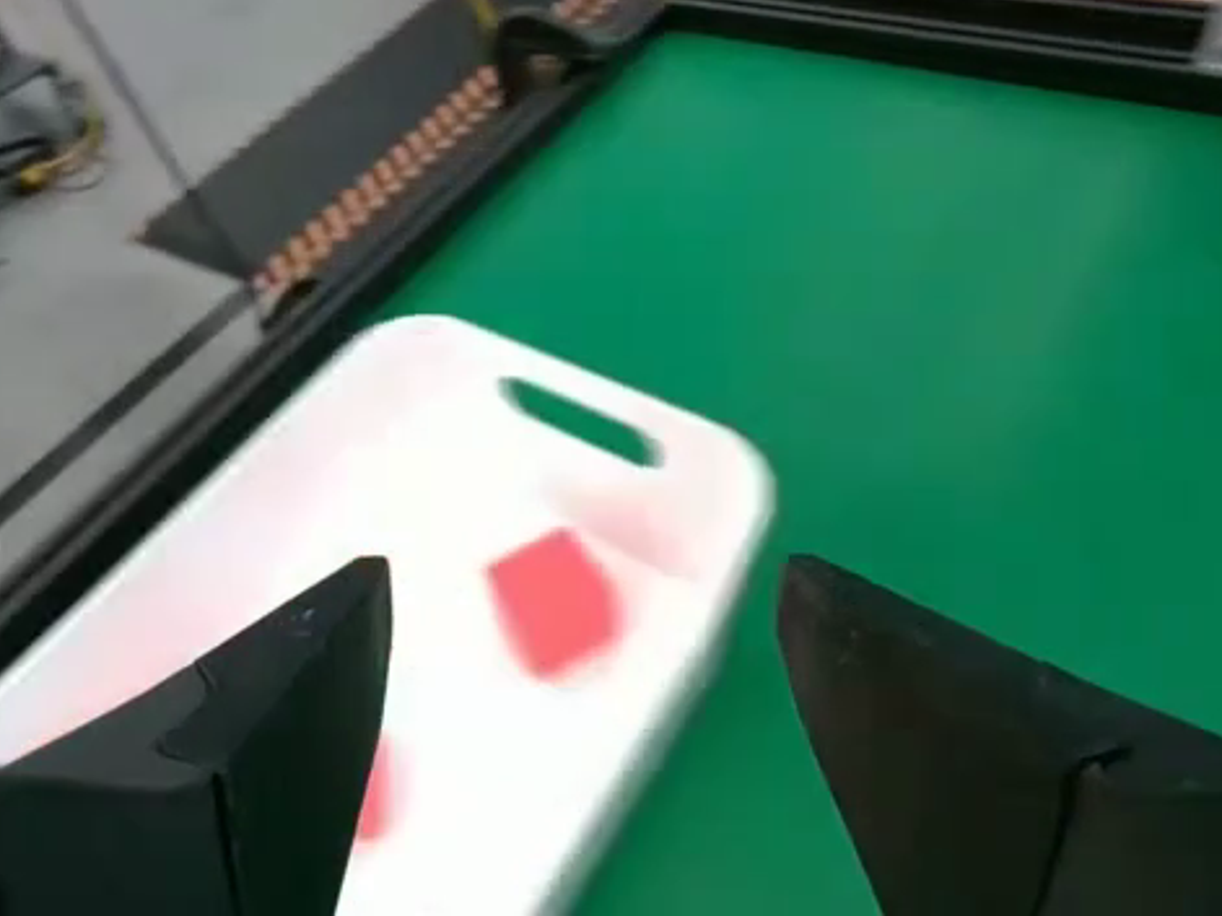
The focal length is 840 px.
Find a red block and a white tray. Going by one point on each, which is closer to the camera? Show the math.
Red block: pixel (553, 590), depth ≈ 26.2 cm
White tray: pixel (398, 465), depth ≈ 29.5 cm
Comparison: 26.2 < 29.5
Closer: red block
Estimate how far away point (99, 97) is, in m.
2.546
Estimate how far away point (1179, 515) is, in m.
0.270
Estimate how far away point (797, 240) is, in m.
0.382
